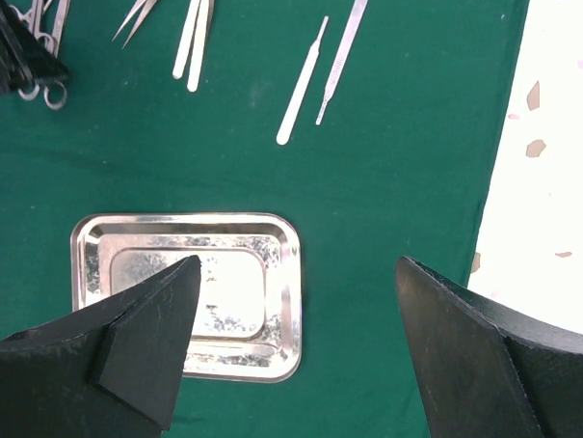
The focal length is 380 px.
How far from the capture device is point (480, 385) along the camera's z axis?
78 mm

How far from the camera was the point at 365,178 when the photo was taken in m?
0.352

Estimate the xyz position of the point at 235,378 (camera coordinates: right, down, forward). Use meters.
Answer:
(-0.056, 0.159, 0.377)

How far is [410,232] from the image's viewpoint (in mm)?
346

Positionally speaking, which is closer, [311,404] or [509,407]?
[509,407]

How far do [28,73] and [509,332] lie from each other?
0.394m

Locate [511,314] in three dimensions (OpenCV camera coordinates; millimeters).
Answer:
(52, 22, 88)

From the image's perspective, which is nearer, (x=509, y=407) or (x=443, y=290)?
(x=509, y=407)

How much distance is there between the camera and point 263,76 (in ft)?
1.206

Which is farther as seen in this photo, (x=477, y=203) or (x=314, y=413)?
(x=314, y=413)

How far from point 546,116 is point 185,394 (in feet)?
1.427

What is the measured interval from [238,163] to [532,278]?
29.1cm

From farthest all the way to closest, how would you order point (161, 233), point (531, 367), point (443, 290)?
point (161, 233) > point (443, 290) > point (531, 367)

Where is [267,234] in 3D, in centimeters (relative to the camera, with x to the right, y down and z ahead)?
(-2.3, 1.6, 37.2)

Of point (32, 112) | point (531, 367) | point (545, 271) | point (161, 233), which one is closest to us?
point (531, 367)

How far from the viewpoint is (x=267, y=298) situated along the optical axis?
1.226ft

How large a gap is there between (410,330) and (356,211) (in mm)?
232

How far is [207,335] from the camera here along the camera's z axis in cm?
38.6

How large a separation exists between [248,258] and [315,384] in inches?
5.51

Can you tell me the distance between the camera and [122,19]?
397 millimetres

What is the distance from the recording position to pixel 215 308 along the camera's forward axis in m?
0.384

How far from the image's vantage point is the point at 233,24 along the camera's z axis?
372 millimetres

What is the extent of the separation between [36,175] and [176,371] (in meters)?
0.400
